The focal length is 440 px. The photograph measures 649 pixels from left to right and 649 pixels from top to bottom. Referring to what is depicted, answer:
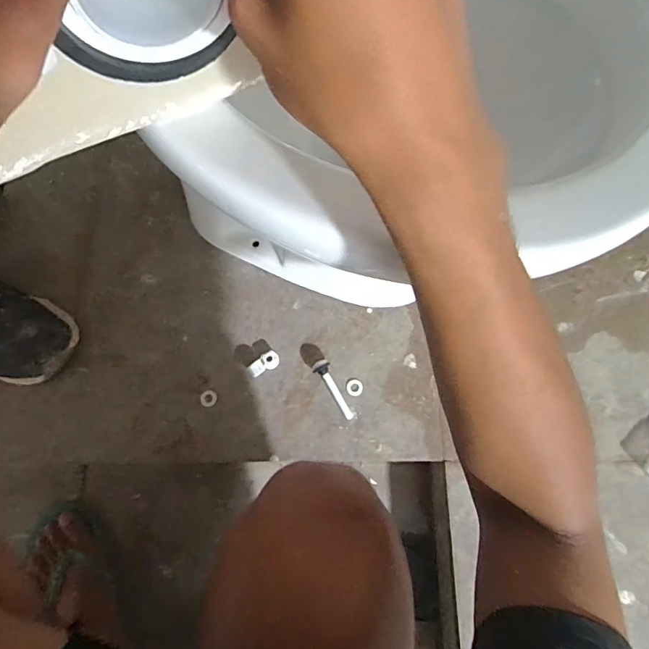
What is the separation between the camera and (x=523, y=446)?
224 mm

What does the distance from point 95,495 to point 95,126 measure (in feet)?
1.847

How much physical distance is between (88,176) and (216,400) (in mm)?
394

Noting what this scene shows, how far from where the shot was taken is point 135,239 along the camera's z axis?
0.637m

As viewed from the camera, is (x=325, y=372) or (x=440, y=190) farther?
(x=325, y=372)

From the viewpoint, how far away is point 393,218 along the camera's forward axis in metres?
0.151

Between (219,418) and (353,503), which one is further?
(219,418)

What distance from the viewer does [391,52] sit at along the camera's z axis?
0.391ft

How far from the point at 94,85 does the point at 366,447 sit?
1.597ft

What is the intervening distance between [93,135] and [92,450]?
46.5 centimetres

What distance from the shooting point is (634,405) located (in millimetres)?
581

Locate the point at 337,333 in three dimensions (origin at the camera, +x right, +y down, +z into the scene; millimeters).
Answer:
(18, 11, 607)

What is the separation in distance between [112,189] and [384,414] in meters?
0.517

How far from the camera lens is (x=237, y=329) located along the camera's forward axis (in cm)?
60.4

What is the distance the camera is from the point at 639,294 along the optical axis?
609 millimetres

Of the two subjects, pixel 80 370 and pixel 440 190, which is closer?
pixel 440 190

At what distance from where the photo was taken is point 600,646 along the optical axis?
221 mm

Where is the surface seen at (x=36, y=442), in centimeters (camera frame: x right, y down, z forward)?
(-36.7, 14.8, 57.5)

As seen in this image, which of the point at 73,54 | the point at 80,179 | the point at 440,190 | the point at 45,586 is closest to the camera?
the point at 440,190

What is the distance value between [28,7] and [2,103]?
1.09 inches

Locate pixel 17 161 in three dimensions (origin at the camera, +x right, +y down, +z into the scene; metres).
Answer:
(-0.165, -0.088, 0.232)

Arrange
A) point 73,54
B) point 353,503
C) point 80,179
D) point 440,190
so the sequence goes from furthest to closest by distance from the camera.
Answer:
1. point 80,179
2. point 353,503
3. point 73,54
4. point 440,190

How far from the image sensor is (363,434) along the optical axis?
0.578 meters
